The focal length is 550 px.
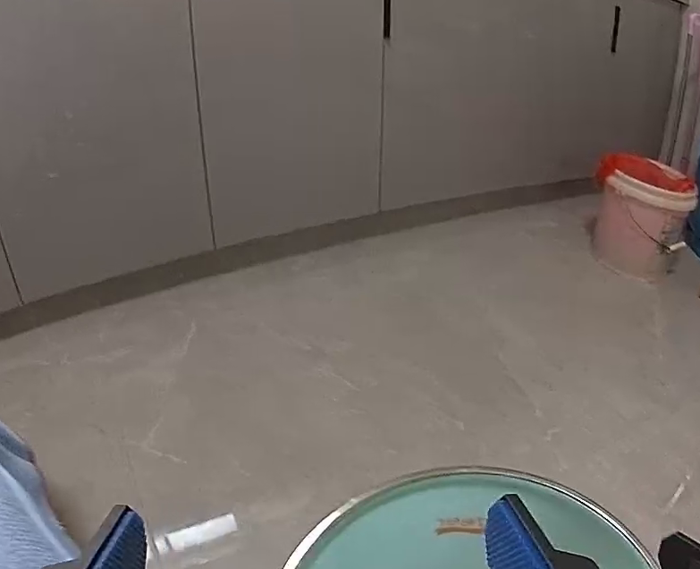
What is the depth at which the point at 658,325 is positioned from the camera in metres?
1.128

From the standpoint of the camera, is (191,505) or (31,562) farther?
(191,505)

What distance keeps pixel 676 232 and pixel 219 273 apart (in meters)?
1.102

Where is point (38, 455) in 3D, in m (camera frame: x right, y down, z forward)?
(-0.508, 0.267, 0.766)

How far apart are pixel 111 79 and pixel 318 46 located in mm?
406

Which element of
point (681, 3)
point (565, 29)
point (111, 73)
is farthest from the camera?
point (681, 3)

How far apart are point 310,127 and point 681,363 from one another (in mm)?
922

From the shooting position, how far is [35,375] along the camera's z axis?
924 millimetres

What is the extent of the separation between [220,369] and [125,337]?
22.7cm

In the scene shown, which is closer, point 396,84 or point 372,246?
point 396,84

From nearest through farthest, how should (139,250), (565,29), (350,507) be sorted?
(350,507) < (139,250) < (565,29)

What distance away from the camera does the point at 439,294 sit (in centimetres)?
117.8

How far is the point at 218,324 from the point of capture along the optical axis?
106.7cm

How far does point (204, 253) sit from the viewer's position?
115.0 centimetres

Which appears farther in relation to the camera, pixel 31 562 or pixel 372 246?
pixel 372 246

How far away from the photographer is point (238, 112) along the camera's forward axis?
1.030 m

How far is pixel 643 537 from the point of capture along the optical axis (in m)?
0.672

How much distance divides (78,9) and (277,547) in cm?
91.4

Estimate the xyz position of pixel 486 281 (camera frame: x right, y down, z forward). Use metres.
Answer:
(0.311, -0.012, 1.236)

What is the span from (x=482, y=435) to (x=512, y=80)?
91.6 centimetres

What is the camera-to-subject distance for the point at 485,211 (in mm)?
1520

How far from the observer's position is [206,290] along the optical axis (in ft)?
3.822

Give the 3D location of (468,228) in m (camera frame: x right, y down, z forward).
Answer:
(0.315, -0.154, 1.453)
